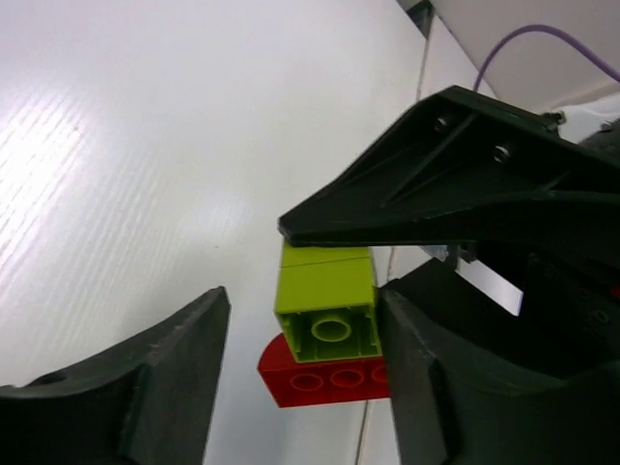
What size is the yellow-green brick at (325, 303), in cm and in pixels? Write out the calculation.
Physical size ≈ 4.0 cm
Endpoints: (321, 248), (329, 359)
Size in pixels = √((329 - 321)² + (359 - 248)²) = 111 px
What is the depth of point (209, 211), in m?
0.329
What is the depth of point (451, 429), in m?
0.068
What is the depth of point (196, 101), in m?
0.339
